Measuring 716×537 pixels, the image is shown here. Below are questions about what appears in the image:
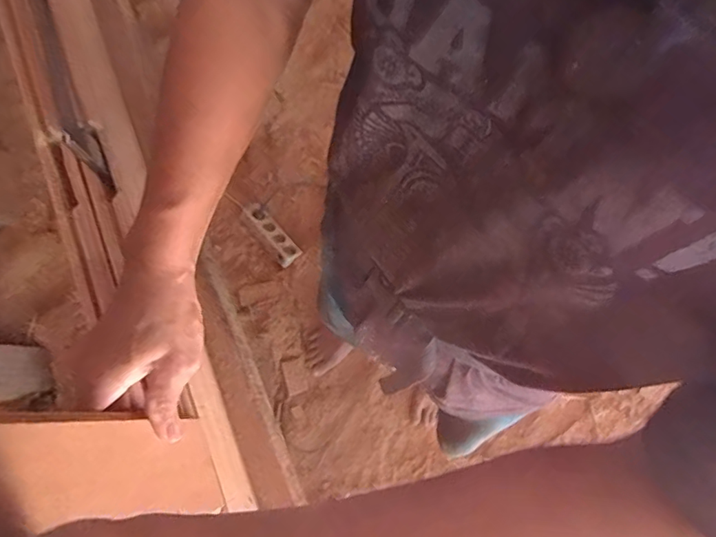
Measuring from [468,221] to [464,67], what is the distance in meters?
0.075

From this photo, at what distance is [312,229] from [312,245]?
53 millimetres

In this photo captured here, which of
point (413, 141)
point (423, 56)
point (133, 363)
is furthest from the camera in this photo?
point (133, 363)

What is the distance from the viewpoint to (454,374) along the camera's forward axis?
1.355 ft

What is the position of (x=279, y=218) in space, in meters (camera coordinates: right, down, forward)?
(-0.216, -0.138, 1.388)

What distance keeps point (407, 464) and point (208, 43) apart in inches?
43.32

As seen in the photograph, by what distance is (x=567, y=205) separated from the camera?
0.625 feet

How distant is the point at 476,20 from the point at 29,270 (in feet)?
4.464

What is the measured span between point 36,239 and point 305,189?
67.5 cm

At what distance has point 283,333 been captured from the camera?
4.226 feet

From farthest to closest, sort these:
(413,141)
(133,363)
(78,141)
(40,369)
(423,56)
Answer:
(40,369)
(78,141)
(133,363)
(413,141)
(423,56)

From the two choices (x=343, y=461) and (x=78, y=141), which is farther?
(x=343, y=461)

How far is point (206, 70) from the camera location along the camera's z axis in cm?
34.8

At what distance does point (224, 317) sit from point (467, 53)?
468mm

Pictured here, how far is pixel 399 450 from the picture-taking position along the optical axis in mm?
1228

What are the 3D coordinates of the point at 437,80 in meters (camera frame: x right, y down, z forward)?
(0.036, -0.086, 0.224)

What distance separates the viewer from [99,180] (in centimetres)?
52.5

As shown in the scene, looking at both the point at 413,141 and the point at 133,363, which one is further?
the point at 133,363

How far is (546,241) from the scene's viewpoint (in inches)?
8.21

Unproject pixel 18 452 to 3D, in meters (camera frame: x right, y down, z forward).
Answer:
(-0.160, 0.087, 0.245)

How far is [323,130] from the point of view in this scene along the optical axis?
4.824ft

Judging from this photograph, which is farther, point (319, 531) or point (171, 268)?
point (171, 268)

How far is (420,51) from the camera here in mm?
217
